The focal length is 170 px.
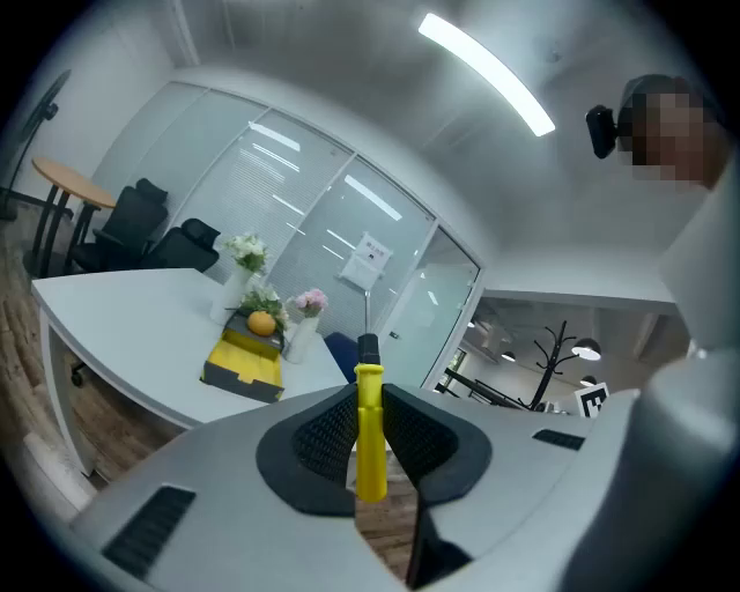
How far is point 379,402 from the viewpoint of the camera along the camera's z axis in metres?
0.104

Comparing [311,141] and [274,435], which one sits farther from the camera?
[311,141]

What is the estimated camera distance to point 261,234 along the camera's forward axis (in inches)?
51.37

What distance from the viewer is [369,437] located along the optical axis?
96mm

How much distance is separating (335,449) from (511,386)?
5572mm

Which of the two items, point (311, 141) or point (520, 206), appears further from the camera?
point (520, 206)

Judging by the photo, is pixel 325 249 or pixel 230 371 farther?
pixel 325 249

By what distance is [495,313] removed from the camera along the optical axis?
3796 millimetres

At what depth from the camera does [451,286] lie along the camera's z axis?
6.927ft

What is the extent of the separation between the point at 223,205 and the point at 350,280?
4.454 ft

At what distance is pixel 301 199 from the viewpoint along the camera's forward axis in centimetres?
138.5

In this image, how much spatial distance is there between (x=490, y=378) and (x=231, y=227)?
6115 mm

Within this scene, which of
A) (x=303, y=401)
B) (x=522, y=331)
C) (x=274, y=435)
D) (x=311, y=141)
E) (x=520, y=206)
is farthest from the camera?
(x=522, y=331)

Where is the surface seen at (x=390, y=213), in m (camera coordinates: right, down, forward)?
(0.217, -0.858, 1.652)

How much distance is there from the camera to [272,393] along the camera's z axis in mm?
344

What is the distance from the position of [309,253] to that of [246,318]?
978mm

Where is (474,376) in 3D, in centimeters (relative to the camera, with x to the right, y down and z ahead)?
(298.1, 221.1, 423.8)

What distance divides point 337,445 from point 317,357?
2.689 feet

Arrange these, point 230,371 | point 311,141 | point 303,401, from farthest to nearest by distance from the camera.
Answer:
point 311,141, point 230,371, point 303,401

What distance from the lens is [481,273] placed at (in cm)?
210.9

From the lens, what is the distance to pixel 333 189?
1465mm

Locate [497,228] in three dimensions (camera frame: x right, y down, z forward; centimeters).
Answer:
(195.0, -105.7, 218.6)

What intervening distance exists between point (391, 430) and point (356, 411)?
0.025 m
